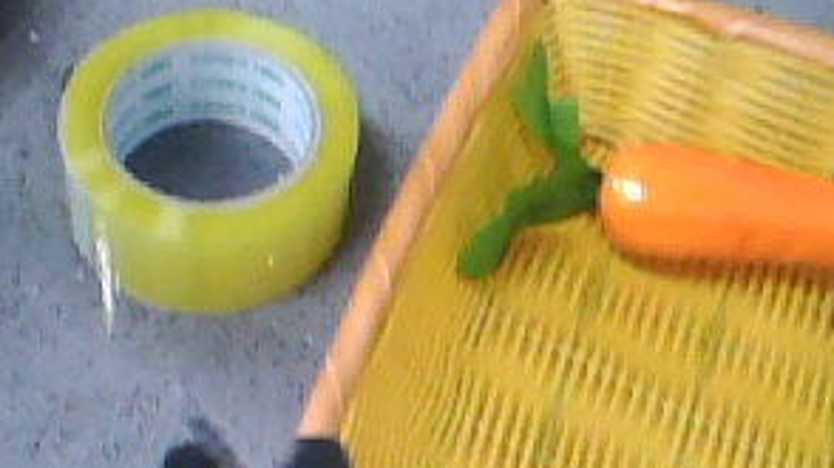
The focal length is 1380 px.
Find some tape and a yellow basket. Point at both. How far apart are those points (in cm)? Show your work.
Tape: pixel (231, 66), depth ≈ 54.7 cm
Yellow basket: pixel (619, 463), depth ≈ 46.9 cm
Offset in the image plane ≈ 19.1 cm
Depth offset = 54.7 − 46.9 = 7.8 cm
Total distance = √(offset in the image plane² + depth offset²) = √(19.1² + 7.8²) = 20.6 cm
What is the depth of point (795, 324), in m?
0.502
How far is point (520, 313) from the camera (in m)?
0.502
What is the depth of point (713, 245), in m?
0.497
